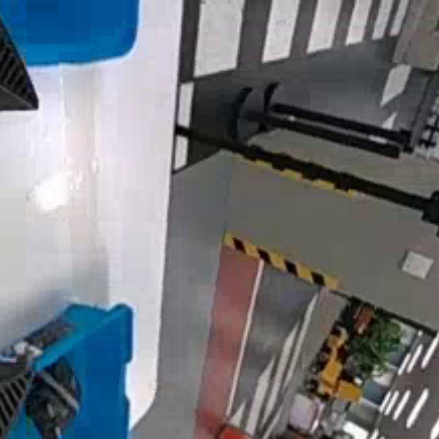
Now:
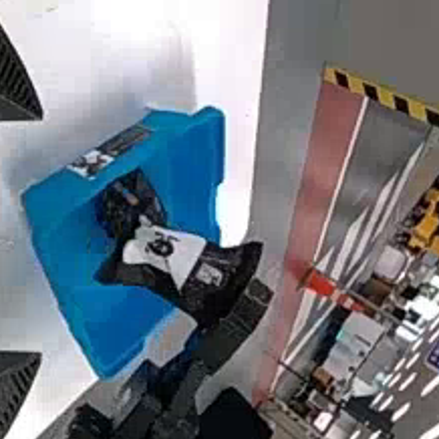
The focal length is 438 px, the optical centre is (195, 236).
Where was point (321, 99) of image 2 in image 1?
[222, 261]
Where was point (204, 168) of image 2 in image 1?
[115, 352]
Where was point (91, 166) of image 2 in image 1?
[20, 357]
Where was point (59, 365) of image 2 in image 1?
out of view
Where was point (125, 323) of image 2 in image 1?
out of view
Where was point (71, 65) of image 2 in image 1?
[11, 279]
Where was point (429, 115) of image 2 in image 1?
[314, 276]
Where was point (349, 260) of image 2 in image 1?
[262, 412]
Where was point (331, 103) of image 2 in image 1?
[231, 264]
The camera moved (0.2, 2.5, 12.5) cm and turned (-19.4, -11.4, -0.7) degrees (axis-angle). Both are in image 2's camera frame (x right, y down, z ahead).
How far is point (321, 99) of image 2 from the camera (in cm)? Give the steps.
In image 1: (222, 261)
Lens distortion: small
Without the rotation = (222, 261) rotated by (19.4, 11.4, 0.7) degrees = (316, 108)
Parallax in y = 108 - 99 = 9 px, too small to triangulate
Depth by eye ≈ 281.6 cm
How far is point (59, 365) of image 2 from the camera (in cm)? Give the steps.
In image 1: out of view, so can't triangulate
Depth by eye ≈ 61.2 cm
